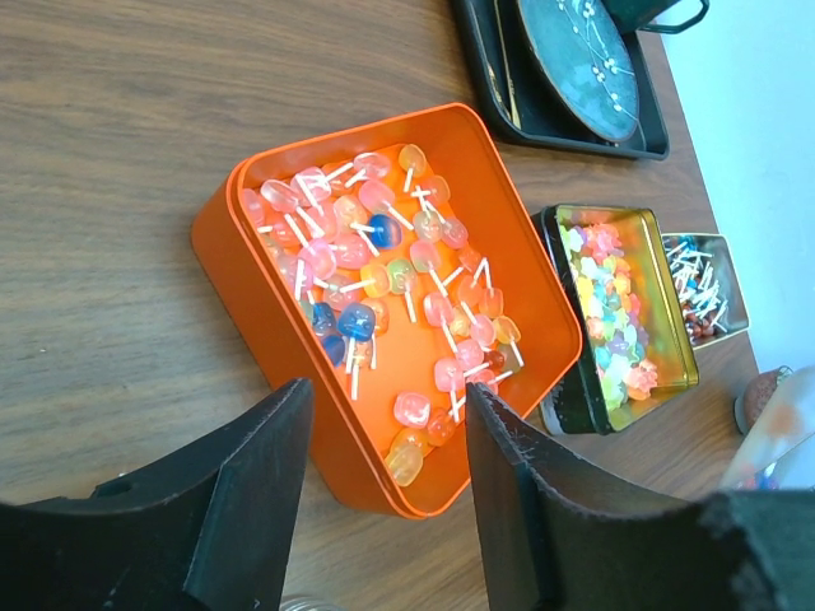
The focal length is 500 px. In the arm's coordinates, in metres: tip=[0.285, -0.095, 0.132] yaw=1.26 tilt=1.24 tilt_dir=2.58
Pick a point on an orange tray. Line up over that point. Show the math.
Orange tray: pixel (354, 432)
Going straight down, the gripper lands at: (246, 421)
Gap right in the image ≈ 0.031 m
Gap up in the image ≈ -0.007 m
Image right, in the arm's axes = (cos(yaw), sin(yaw)) = (cos(1.26), sin(1.26)) = (0.306, 0.952)
Image up, in the arm's axes = (-sin(yaw), cos(yaw)) = (-0.952, 0.306)
Move = gap right × image right + gap up × image up = 0.031 × (0.306, 0.952) + (-0.007) × (-0.952, 0.306) = (0.016, 0.027) m
Target = tip + move = (0.285, -0.095) + (0.016, 0.027) = (0.301, -0.068) m
Length of the move = √(0.016² + 0.027²) = 0.031 m
Lined up before moving (within 0.02 m)? 0.031 ≥ 0.02, so no
